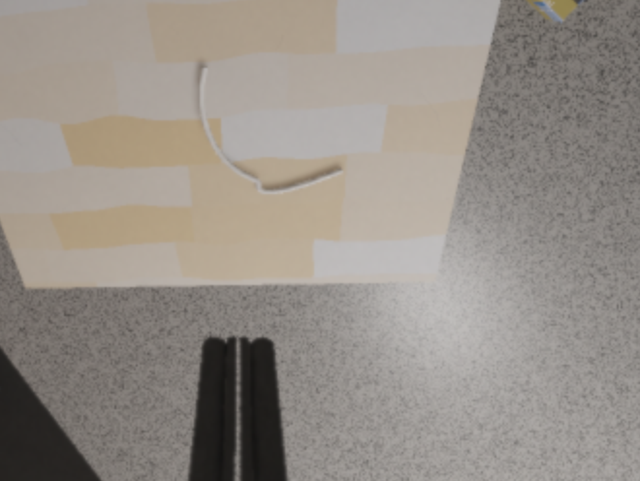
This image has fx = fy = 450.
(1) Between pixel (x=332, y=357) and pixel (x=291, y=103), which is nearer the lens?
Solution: pixel (x=291, y=103)
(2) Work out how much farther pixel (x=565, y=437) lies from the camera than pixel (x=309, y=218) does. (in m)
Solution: 0.192 meters
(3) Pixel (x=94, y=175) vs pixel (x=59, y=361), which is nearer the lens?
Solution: pixel (x=94, y=175)
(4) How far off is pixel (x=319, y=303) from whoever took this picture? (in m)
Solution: 0.475 meters
